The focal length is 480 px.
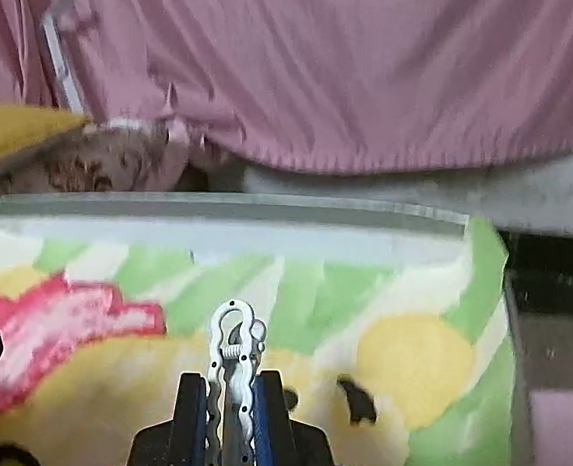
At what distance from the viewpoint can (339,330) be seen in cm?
21.4

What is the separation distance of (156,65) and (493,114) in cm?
90.2

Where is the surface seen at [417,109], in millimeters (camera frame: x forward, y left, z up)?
(1149, -335, 310)

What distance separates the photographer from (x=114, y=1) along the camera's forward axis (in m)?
1.16

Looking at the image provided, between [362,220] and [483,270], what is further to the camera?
[362,220]

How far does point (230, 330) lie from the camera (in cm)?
14.1

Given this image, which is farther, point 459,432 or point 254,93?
point 254,93

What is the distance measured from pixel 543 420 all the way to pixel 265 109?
1.18 meters

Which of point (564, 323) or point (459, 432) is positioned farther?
point (564, 323)

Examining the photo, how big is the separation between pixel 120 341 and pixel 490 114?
1.11 m

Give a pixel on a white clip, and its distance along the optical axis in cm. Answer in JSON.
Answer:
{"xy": [236, 404], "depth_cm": 11.8}

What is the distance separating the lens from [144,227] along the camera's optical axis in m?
0.28

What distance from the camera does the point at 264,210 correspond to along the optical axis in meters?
0.26

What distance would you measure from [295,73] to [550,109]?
65.7 centimetres

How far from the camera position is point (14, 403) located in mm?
182

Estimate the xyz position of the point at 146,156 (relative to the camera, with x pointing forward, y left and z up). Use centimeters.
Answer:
(98.6, 29.5, 16.7)

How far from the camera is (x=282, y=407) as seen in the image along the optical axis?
0.10 m

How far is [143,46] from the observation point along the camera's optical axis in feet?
3.99
